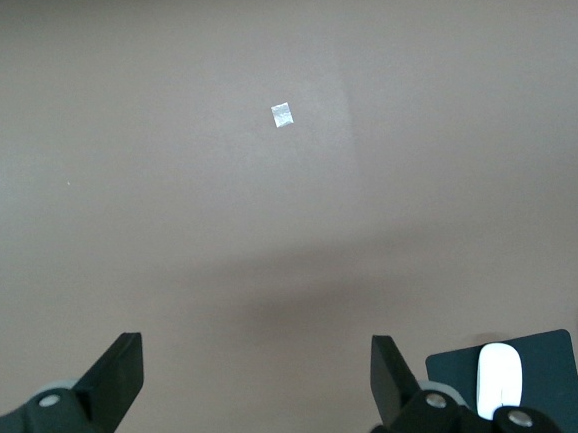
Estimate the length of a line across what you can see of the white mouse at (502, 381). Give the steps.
Physical span ≈ 6.2 cm
Opposite edges: (477, 381), (522, 381)
Span in the image = 522 - 477 = 45 px
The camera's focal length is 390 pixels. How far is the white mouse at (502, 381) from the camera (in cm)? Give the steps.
Distance from the camera = focal length * physical span / span in the image = 390 * 6.2 / 45 = 53.7 cm
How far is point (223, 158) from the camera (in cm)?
54.5
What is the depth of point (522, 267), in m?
0.540
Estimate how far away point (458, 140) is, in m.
0.532
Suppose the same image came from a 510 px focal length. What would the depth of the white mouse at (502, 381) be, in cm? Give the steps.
Distance from the camera = focal length * physical span / span in the image = 510 * 6.2 / 45 = 70.3 cm
